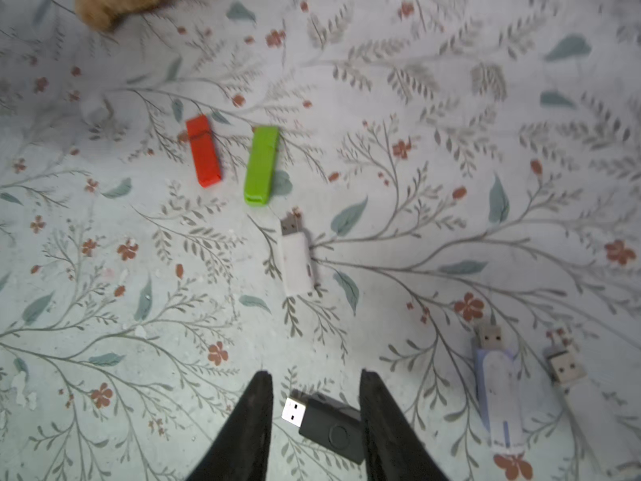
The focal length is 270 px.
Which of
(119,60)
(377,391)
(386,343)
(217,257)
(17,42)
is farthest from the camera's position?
(17,42)

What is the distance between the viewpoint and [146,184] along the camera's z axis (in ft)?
0.710

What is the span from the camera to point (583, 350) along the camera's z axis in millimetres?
155

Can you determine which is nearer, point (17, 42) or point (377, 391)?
point (377, 391)

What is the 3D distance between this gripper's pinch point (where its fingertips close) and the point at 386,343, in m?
0.085

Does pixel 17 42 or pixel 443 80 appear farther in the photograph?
pixel 17 42

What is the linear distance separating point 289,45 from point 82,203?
8.41 inches

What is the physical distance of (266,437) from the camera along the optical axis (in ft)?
0.280

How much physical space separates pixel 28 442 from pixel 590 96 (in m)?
0.447

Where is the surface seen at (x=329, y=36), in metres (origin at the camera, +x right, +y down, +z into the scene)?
(0.007, -0.157, 0.220)

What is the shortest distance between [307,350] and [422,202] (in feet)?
0.391

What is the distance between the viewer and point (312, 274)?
178 mm

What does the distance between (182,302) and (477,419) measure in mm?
199

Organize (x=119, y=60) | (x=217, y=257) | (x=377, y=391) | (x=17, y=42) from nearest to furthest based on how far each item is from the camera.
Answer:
(x=377, y=391) → (x=217, y=257) → (x=119, y=60) → (x=17, y=42)

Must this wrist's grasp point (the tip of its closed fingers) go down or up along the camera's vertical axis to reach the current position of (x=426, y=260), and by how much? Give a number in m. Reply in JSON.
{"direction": "up", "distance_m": 0.037}

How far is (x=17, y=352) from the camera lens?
0.663ft

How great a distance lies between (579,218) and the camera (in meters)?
0.168

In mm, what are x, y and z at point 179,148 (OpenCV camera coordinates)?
(-117, -71, 219)

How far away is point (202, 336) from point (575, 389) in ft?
0.724

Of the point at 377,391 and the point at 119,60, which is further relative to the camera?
the point at 119,60

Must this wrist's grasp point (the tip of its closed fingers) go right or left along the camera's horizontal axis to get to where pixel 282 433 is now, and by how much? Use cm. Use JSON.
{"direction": "left", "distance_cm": 2.3}

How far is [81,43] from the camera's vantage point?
0.849 ft

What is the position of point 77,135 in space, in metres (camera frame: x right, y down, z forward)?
(-0.219, -0.088, 0.236)

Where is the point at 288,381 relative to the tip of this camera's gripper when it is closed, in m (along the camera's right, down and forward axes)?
(-0.020, 0.035, 0.077)

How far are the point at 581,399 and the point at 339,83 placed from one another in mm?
238

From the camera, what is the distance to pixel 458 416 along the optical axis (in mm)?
157

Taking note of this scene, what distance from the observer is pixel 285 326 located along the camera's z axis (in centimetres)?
18.0
